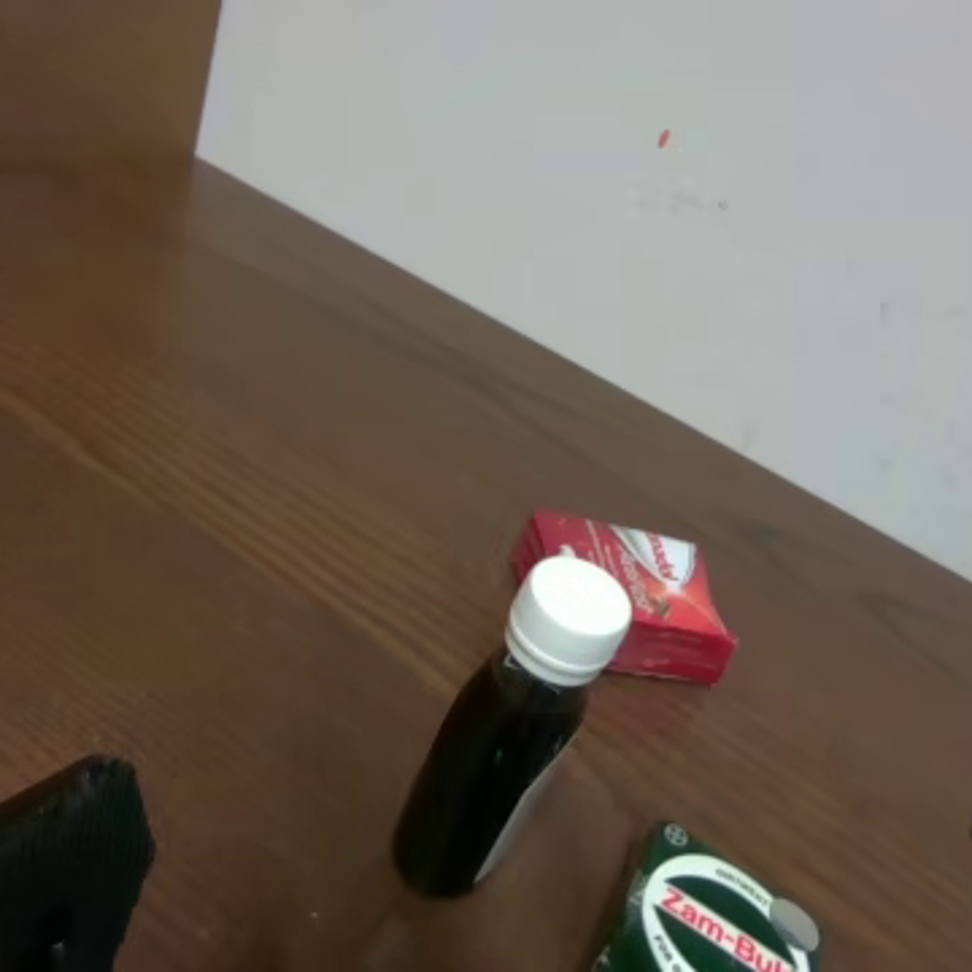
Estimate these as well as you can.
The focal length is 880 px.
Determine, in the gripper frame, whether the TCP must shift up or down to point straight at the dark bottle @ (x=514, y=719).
Down
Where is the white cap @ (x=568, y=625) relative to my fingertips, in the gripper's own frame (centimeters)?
Right 0.7 cm, down 5.3 cm, forward 10.9 cm
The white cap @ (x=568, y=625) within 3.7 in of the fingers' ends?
No
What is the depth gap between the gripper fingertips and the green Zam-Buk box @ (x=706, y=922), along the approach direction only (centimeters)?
10.8 cm
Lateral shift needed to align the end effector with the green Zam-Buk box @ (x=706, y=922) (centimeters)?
Right 5.0 cm
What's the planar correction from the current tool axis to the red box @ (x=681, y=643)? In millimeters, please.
Right 60 mm, down 153 mm
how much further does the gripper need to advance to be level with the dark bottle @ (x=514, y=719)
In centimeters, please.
10.8 cm
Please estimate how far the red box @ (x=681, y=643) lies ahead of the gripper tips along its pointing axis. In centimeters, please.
23.8 cm
